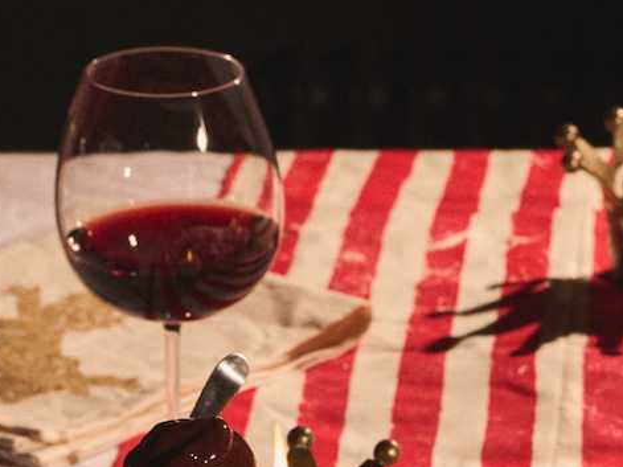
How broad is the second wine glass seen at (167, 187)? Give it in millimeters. 107
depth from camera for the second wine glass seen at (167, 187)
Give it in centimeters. 143.9
